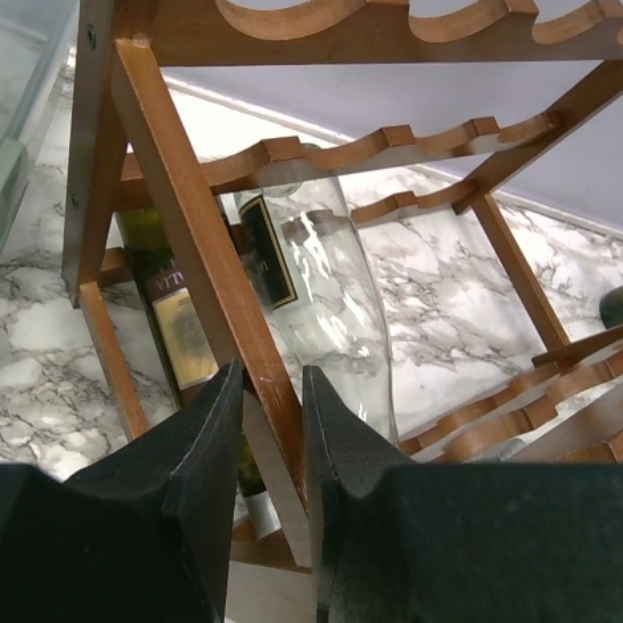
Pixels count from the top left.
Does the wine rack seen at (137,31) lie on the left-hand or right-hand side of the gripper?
Left.
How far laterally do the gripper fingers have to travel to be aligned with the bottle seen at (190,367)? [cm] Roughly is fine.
6 cm to the left.
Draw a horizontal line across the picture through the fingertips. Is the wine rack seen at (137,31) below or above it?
Above.
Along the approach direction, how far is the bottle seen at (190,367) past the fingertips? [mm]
About 104 mm.
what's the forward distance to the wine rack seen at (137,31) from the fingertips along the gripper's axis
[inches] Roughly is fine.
About 4 in.
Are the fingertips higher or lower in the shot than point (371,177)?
Lower.
